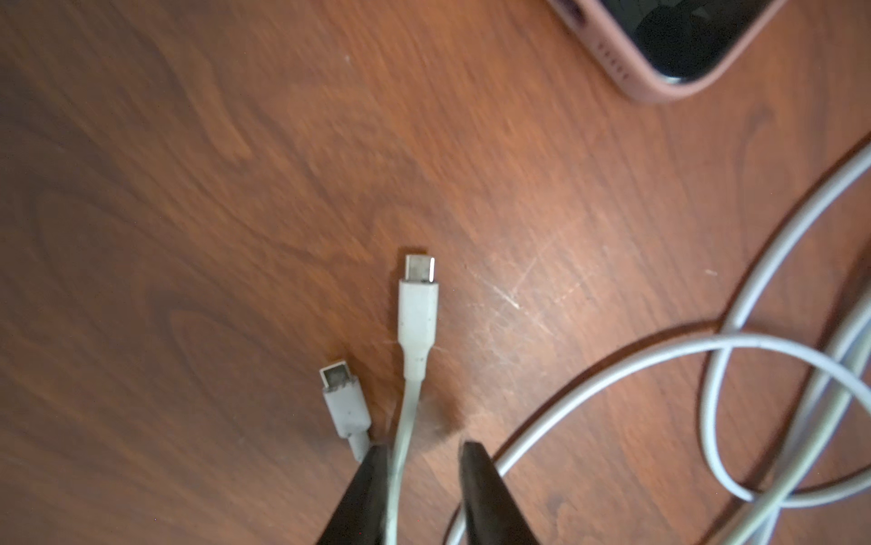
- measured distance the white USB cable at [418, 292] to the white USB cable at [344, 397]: 0.04 m.
